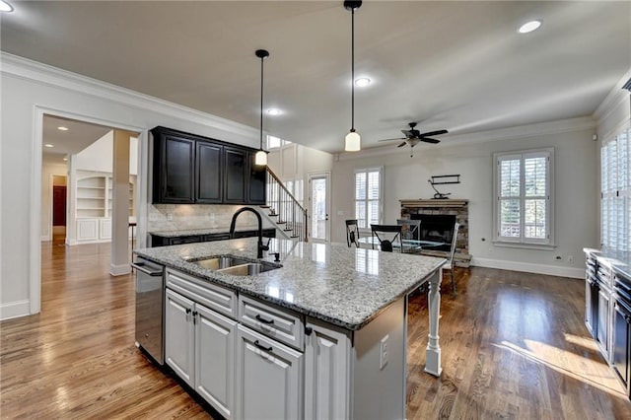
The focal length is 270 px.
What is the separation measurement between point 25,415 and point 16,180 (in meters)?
2.67

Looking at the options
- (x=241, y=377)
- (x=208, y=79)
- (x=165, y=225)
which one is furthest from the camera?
(x=165, y=225)

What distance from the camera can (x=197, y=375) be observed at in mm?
1682

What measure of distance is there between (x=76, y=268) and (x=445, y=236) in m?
7.68

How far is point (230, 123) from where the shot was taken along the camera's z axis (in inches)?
206

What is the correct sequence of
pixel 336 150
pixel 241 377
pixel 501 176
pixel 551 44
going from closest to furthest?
pixel 241 377
pixel 551 44
pixel 501 176
pixel 336 150

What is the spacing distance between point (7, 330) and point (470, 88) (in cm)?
594

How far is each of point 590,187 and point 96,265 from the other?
9514 mm

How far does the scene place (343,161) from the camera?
812cm

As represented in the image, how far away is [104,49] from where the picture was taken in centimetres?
283

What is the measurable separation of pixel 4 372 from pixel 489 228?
7129 millimetres

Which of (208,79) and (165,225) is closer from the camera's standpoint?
(208,79)

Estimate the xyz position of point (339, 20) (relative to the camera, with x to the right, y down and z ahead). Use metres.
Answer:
(0.21, -1.63, 2.36)

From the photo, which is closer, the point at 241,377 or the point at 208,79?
the point at 241,377

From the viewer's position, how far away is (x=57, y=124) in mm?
5219

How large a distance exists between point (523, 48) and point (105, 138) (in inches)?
442

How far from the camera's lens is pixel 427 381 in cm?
204

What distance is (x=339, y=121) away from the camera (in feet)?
17.0

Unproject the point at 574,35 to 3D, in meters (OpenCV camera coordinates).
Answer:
(2.41, -1.63, 2.55)

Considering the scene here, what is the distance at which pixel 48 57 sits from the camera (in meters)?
3.01

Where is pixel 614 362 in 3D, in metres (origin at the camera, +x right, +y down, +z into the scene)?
(2.28, 1.16, 2.09)

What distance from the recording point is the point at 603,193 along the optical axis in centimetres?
388
